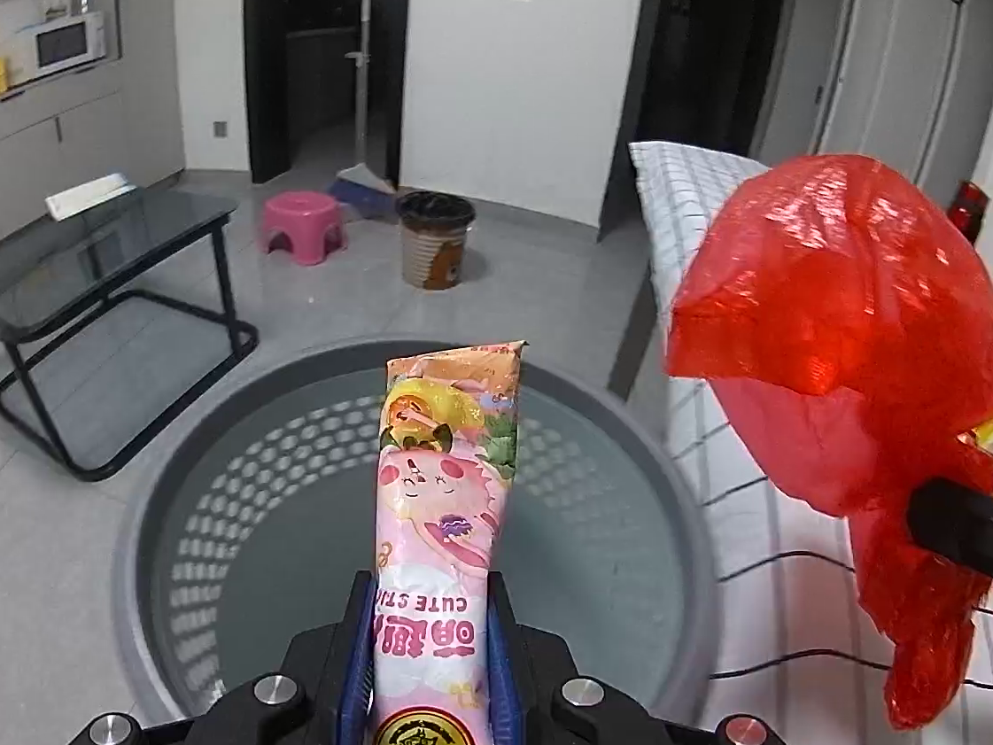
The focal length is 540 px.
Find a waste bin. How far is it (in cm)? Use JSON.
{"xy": [435, 240], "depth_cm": 159.9}
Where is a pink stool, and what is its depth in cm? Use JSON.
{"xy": [305, 222], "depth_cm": 172.8}
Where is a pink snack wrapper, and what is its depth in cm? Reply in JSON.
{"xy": [442, 532], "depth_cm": 11.6}
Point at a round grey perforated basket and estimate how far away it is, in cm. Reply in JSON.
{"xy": [216, 515], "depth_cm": 27.3}
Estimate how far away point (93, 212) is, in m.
1.189
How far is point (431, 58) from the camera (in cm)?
180.0
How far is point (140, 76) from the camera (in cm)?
185.6
